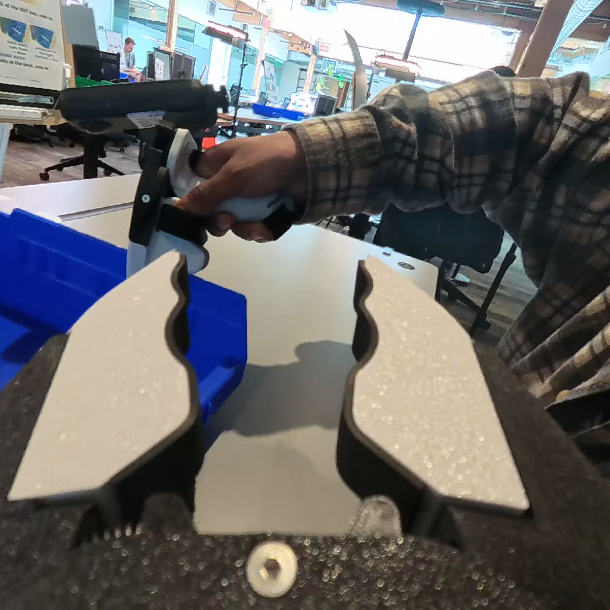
Q: Quick one: depth of pixel (359,149)?
A: Approx. 0.313 m.
Q: Compute the depth of pixel (382,539) in camera coordinates.
A: Approx. 0.055 m.
Q: Which is closer to the camera if you compare pixel (406,215) and pixel (317,145)?
A: Pixel (317,145).
Q: Depth reading at pixel (280,225)?
A: Approx. 0.345 m.
Q: How far does pixel (558,497) lie from the point of view of this shot?
A: Approx. 0.066 m.
Q: what depth is pixel (104,367) at
A: Approx. 0.080 m.
